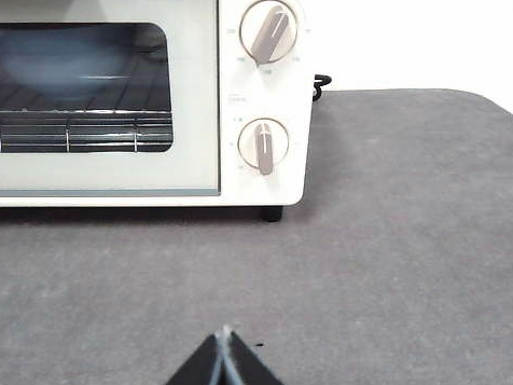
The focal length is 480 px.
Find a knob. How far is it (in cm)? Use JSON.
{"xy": [268, 23], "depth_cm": 30.3}
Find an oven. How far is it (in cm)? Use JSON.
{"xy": [41, 138], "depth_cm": 35.2}
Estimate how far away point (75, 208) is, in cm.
42.5
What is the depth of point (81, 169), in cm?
36.5
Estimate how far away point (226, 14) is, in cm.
30.3
